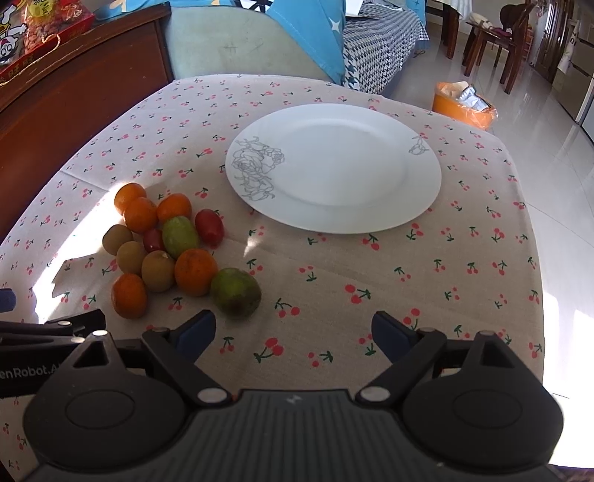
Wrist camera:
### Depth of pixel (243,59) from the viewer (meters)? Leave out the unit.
0.368

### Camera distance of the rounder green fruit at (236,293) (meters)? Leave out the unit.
0.156

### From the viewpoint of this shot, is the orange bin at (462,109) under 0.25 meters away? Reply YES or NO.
NO

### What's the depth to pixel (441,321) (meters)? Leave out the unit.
0.163

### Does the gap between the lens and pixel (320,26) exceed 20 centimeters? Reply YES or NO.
YES

